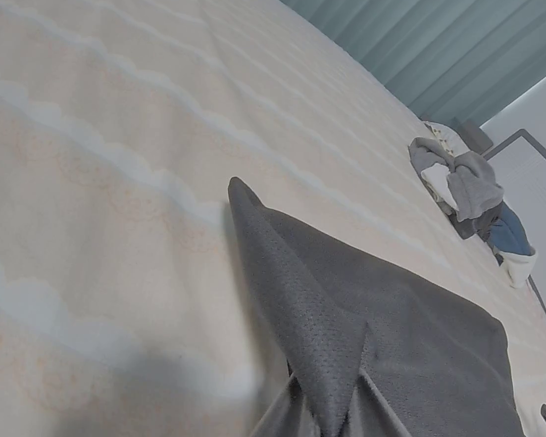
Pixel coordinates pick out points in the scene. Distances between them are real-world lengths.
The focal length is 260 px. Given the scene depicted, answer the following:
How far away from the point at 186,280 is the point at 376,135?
39.9 centimetres

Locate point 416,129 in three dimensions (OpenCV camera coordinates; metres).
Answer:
(0.493, -0.329, 0.797)

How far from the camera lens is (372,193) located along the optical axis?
0.837ft

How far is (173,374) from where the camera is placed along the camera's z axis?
0.080 meters

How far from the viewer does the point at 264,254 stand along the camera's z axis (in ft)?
0.331

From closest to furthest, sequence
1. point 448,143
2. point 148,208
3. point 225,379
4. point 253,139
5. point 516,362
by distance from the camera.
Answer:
point 225,379 < point 148,208 < point 253,139 < point 516,362 < point 448,143

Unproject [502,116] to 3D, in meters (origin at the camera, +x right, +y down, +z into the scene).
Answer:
(1.462, -0.725, 1.214)

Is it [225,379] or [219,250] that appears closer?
[225,379]

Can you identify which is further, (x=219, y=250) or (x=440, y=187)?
(x=440, y=187)

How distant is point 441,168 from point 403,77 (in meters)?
1.222

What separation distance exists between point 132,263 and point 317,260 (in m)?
0.089

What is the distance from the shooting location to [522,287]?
1.908 feet

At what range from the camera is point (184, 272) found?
10.7cm

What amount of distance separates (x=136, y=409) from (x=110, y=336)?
25mm

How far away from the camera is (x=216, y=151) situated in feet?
0.527

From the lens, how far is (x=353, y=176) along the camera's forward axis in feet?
0.824

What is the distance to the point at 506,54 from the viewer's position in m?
0.981

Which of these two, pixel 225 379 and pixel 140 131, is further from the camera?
pixel 140 131

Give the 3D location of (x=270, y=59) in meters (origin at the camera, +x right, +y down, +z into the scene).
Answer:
(-0.011, -0.214, 0.322)

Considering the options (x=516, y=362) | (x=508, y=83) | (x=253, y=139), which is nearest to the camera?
(x=253, y=139)

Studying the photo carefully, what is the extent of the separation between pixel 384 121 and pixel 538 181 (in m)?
1.066

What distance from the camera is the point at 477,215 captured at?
35.6 cm

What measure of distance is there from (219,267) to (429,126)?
4.703ft
